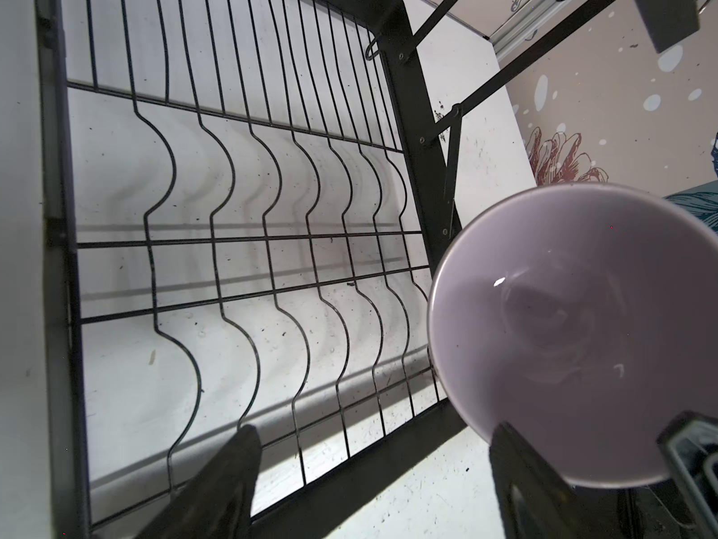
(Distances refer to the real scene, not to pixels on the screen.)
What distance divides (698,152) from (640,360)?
1.886 ft

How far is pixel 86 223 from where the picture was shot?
0.179 metres

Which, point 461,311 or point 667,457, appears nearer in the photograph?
point 667,457

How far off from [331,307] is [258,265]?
0.067m

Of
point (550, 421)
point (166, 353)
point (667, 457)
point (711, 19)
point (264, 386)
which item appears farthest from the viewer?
point (711, 19)

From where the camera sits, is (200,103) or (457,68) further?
(457,68)

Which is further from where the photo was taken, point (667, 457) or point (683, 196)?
point (683, 196)

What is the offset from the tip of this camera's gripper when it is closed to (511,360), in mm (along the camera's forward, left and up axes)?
(62, -77, 4)

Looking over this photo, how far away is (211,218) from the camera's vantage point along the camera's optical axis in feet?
0.685

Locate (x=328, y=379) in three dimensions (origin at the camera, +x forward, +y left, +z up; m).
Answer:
(0.243, 0.023, -0.081)

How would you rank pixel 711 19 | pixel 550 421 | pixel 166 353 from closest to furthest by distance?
pixel 550 421 → pixel 166 353 → pixel 711 19

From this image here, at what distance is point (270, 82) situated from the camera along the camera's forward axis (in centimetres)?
25.8

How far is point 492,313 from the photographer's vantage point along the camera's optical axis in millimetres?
159

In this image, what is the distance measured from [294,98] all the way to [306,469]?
28.3 centimetres

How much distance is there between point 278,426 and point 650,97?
0.731m

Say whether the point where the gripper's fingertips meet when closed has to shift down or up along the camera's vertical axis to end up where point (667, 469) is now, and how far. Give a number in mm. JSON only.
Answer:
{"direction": "down", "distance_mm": 20}

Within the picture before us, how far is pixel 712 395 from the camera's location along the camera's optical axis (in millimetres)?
107

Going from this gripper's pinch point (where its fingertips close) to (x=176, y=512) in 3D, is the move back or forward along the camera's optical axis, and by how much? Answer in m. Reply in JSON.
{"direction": "back", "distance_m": 0.030}

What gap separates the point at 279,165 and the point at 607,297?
0.765 feet

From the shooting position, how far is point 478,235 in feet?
0.445

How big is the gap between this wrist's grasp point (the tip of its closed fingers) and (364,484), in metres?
0.166

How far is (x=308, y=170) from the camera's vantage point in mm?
266

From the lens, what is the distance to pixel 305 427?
8.34 inches

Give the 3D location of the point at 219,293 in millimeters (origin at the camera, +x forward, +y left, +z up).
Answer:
(190, 84, -13)

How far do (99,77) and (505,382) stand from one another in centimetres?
29.0

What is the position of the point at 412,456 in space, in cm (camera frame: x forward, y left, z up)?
(25.3, -4.5, -14.5)

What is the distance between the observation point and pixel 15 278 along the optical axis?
0.163 m
